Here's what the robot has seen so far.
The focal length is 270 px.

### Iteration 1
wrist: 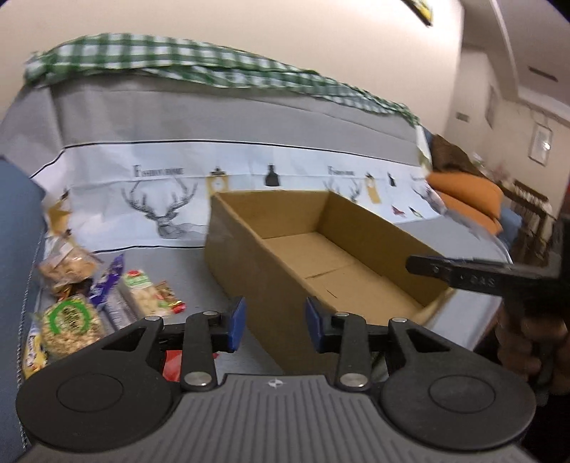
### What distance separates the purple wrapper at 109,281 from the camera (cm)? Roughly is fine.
28

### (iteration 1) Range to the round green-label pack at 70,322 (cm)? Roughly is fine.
22


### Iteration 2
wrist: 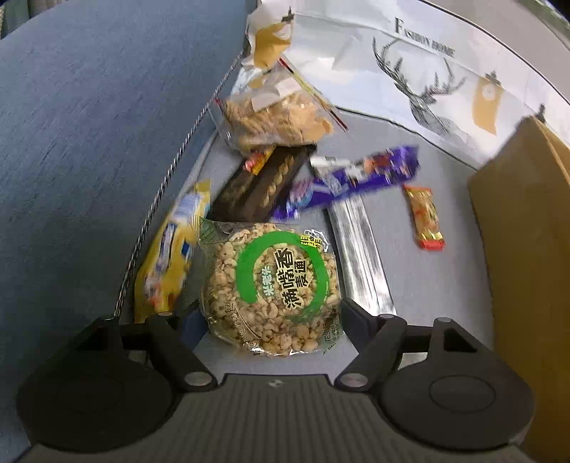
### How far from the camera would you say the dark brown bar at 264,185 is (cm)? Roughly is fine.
21

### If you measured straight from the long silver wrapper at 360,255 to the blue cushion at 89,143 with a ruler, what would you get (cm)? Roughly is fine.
19

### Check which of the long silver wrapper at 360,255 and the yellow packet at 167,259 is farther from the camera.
long silver wrapper

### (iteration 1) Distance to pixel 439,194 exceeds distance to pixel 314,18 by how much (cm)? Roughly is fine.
44


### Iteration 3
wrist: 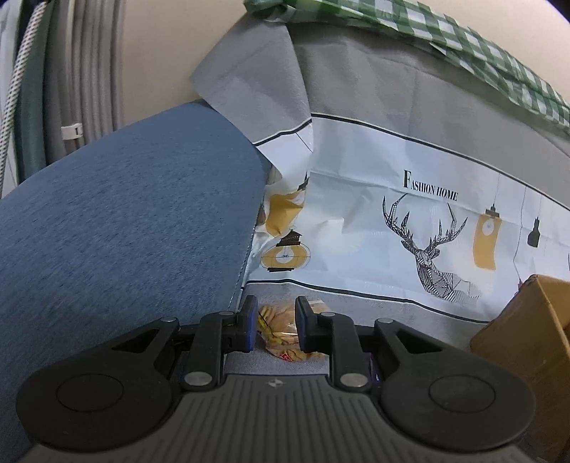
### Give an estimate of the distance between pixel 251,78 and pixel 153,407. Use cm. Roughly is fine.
38

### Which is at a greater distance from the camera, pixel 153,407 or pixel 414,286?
pixel 414,286

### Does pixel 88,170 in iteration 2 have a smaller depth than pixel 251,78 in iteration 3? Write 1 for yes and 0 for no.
1

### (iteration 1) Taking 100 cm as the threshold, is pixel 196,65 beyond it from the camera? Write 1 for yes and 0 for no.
0

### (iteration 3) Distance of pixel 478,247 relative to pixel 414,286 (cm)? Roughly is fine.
21

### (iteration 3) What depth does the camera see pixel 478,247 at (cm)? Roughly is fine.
41

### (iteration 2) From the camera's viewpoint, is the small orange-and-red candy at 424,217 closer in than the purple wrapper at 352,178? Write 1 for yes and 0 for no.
0

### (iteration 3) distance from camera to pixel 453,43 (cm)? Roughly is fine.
28

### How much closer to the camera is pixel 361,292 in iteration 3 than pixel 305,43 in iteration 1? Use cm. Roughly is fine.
51

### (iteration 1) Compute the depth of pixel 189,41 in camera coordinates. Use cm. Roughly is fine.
54

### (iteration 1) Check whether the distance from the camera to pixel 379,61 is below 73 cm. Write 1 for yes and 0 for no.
0

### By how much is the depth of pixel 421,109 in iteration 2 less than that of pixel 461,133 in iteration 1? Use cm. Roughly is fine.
218

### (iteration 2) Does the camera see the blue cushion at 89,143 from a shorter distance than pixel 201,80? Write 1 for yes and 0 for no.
1

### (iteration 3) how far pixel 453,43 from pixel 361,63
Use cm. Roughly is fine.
18

